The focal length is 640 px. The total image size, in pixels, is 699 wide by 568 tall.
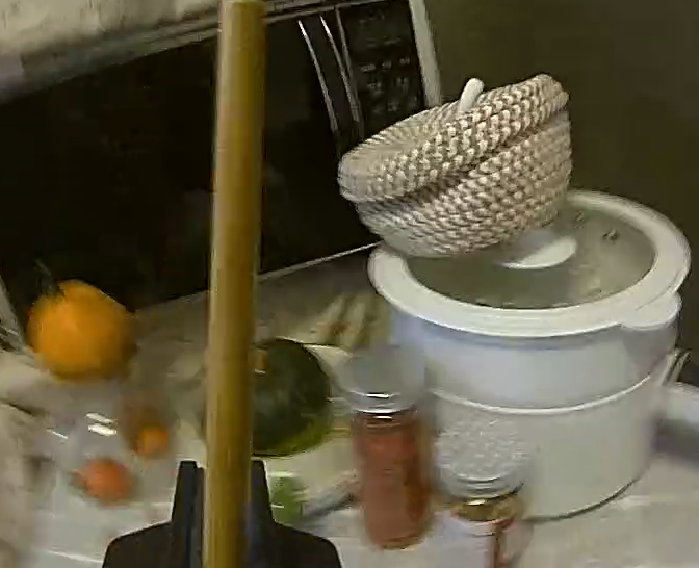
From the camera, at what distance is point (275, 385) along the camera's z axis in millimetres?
491

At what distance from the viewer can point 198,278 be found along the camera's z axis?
59.5cm

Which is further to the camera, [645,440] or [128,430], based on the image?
[128,430]

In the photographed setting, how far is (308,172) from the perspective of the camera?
1.956 ft

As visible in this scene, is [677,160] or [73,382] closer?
[73,382]

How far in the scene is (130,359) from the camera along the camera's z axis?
1.652 ft

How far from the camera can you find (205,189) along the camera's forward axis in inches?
22.34

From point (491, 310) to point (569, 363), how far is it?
0.058 meters

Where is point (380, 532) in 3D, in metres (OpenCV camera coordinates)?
(0.027, 0.181, 0.448)

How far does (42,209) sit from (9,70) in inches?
5.08

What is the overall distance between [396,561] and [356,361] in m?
0.156

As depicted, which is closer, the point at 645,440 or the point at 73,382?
the point at 645,440

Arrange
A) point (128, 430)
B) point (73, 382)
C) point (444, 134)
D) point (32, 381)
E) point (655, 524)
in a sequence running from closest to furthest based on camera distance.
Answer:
point (444, 134) < point (655, 524) < point (73, 382) < point (128, 430) < point (32, 381)

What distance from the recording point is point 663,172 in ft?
1.896

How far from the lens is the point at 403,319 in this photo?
42.8 cm

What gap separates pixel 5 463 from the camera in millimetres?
573

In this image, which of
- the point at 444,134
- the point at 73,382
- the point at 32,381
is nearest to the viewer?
the point at 444,134

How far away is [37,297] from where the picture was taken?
0.540 metres

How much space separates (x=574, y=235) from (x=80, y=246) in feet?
1.375

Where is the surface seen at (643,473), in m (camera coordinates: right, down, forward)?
(0.245, 0.146, 0.467)

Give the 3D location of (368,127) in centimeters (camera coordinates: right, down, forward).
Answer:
(2.1, -14.8, 59.7)

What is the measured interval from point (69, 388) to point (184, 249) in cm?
16.9

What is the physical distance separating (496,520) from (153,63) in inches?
17.46
